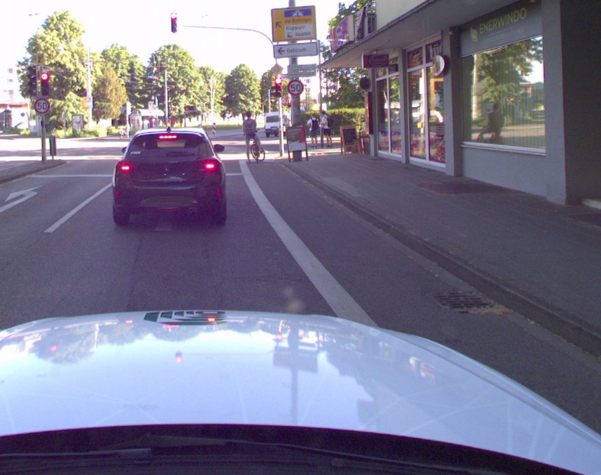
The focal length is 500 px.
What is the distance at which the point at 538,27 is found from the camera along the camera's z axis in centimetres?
833

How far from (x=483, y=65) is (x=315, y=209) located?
5329 millimetres

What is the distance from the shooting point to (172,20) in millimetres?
18628

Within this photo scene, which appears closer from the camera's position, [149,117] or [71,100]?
[71,100]

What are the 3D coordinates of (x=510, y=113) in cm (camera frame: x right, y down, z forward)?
(399, -248, 1078)

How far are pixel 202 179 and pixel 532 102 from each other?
6471 millimetres

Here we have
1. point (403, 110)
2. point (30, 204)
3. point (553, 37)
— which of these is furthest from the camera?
point (403, 110)

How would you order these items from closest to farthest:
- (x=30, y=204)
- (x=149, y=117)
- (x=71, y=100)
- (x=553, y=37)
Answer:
(x=553, y=37)
(x=30, y=204)
(x=71, y=100)
(x=149, y=117)

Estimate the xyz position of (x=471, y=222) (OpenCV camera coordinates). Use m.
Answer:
(2.08, -0.26, 7.19)

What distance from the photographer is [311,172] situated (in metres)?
13.4

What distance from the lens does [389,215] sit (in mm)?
7755

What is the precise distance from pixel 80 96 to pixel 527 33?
56.7 metres

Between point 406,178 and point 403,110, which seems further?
point 403,110

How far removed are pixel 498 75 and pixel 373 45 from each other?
3.45 meters

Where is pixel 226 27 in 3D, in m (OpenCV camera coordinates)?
(-2.96, -8.44, 19.32)

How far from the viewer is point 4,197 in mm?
9249

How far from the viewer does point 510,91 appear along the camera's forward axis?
1063 cm

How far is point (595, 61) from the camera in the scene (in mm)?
7850

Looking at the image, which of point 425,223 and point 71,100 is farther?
point 71,100

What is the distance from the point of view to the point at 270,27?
54.5 ft

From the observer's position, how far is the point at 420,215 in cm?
775

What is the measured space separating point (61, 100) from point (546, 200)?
5706cm

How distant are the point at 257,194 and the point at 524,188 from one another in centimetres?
460
